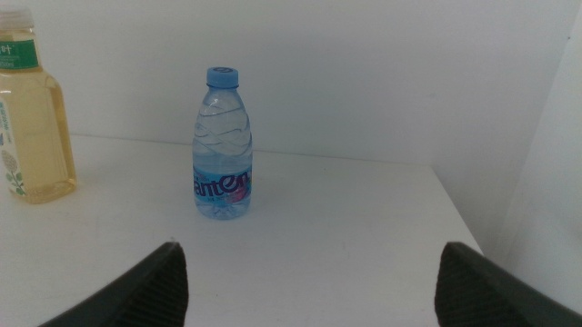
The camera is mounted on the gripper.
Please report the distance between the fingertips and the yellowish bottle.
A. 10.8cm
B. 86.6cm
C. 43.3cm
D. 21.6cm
C
